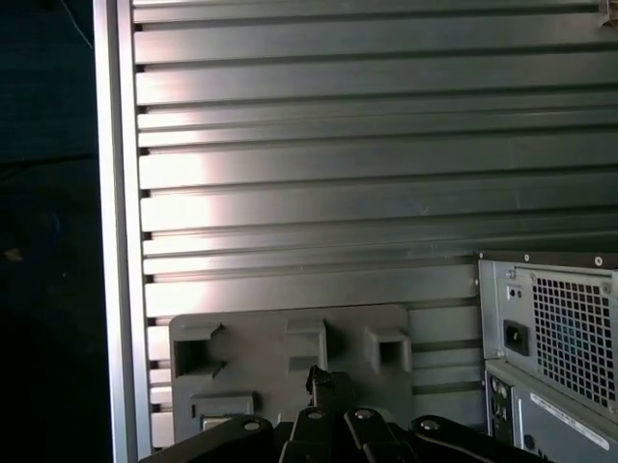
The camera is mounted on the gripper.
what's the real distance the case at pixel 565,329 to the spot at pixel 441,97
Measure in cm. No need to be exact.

23 cm

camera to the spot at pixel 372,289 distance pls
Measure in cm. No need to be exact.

36 cm

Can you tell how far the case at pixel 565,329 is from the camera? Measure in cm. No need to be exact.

26 cm

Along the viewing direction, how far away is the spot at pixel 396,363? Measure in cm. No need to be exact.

34 cm

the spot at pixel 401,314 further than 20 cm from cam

yep

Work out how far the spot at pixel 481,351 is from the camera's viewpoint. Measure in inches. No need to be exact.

14 in

